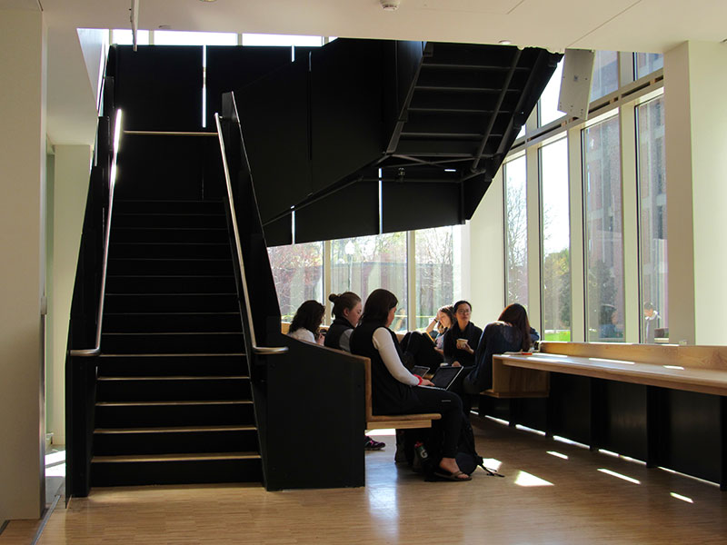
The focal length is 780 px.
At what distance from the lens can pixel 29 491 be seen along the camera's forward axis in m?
4.65

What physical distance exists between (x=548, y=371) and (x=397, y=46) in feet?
12.3

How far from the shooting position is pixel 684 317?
19.5ft

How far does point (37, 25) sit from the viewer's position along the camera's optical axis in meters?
4.90

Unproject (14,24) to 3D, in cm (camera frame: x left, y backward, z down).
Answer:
(219, -487, -155)

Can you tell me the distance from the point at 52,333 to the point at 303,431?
433cm

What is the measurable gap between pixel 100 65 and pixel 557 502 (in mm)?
6277

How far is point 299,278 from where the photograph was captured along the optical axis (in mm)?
13609

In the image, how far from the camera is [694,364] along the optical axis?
5461 millimetres

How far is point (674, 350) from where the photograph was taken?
5.75 meters

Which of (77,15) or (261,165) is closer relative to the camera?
(77,15)

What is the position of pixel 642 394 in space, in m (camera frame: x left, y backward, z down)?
(-2.17, -6.02, 0.95)

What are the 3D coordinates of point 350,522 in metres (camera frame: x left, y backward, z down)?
(0.07, -4.35, 1.40)

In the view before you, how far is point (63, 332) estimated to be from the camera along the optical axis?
8.24m

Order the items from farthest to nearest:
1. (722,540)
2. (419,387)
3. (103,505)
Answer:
(419,387) → (103,505) → (722,540)

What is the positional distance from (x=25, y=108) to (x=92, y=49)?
229cm

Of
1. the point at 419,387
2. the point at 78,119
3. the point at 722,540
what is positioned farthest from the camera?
the point at 78,119

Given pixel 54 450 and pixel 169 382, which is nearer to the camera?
pixel 169 382

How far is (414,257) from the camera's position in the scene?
14.1m

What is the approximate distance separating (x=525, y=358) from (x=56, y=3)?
457 cm

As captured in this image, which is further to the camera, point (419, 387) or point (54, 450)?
point (54, 450)

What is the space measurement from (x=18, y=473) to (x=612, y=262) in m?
7.52

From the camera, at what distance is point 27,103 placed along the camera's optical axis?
4.82 meters
